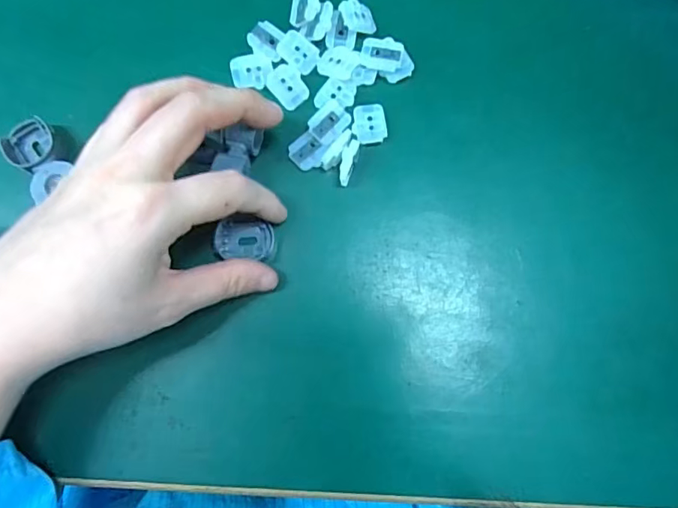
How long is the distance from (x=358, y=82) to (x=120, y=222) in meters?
0.15

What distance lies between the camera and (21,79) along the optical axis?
0.917 ft

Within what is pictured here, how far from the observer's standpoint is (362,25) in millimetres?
265

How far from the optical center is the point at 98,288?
18.4 cm

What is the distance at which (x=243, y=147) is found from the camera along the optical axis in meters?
0.24

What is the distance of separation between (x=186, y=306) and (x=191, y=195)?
1.91 inches

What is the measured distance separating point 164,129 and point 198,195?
1.15 inches

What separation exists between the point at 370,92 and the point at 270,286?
4.60 inches

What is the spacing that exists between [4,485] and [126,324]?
80 mm

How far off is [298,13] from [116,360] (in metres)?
0.20

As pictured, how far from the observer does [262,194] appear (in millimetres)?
225

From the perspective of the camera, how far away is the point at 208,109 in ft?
0.67

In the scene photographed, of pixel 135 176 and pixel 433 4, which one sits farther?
pixel 433 4

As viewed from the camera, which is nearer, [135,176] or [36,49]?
[135,176]

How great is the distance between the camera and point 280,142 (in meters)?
0.26

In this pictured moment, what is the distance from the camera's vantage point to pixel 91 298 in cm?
18.4

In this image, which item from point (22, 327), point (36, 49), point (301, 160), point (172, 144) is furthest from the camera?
point (36, 49)

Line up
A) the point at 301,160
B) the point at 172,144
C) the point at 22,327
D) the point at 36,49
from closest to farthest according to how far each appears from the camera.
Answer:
the point at 22,327 → the point at 172,144 → the point at 301,160 → the point at 36,49

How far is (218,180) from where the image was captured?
0.20 m

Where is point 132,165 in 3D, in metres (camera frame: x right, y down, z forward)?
(-0.081, -0.035, 0.193)

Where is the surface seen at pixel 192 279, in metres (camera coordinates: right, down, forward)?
(-0.063, 0.011, 0.214)

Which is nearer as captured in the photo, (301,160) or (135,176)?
(135,176)

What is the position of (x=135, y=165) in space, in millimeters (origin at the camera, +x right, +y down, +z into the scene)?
(-80, -35, 193)
